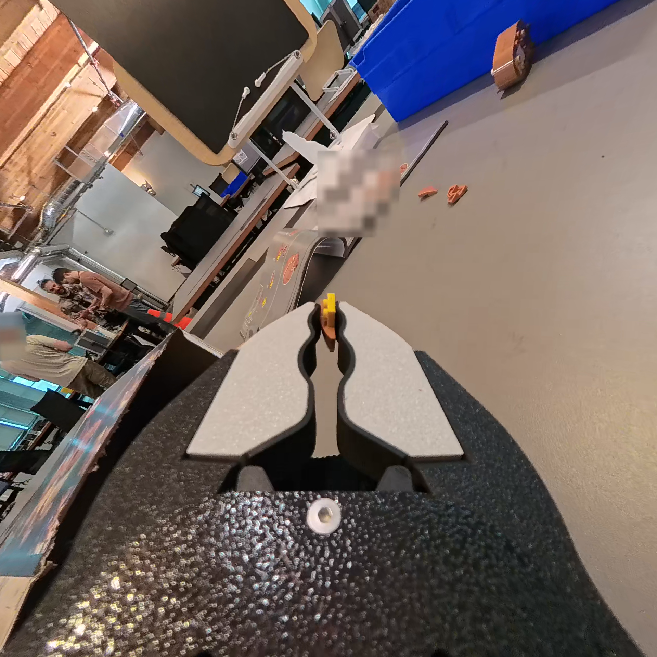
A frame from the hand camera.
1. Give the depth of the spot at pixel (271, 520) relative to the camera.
48 millimeters
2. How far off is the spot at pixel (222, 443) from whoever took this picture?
65 millimeters
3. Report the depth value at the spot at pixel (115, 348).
3737 millimeters
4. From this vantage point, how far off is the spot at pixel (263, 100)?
525 millimeters
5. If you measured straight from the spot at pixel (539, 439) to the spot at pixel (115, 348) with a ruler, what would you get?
4695 millimeters
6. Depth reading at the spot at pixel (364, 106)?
649 millimeters
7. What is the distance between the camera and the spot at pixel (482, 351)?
145 millimeters
